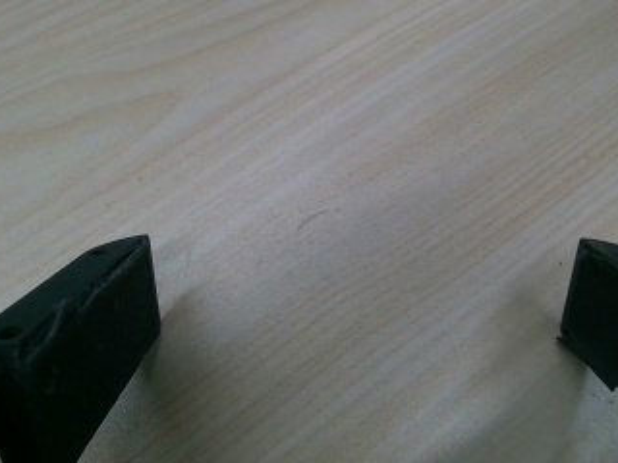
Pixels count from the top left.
Seen from the camera, pixel column 338, row 174 lies at a depth of 11.6 centimetres.
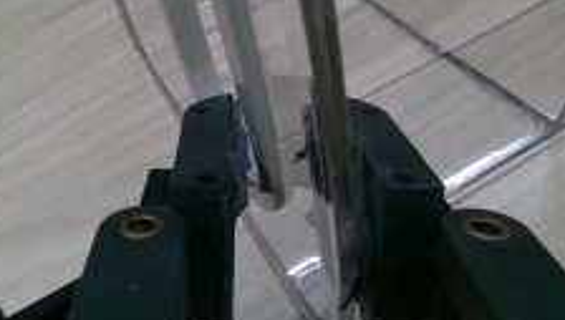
Seen from the camera, pixel column 11, row 280 lies at a depth of 14.4 centimetres.
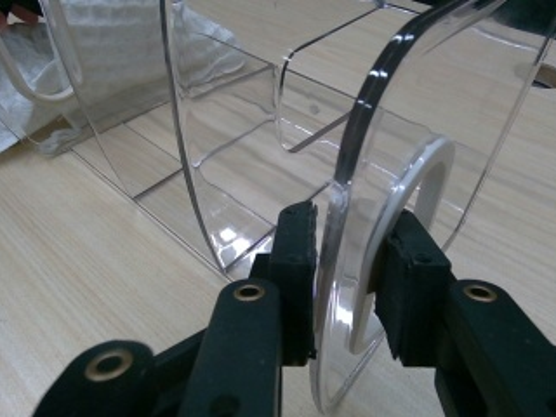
Seen from the camera, pixel column 555, row 245 lies at a depth of 19.6 centimetres.
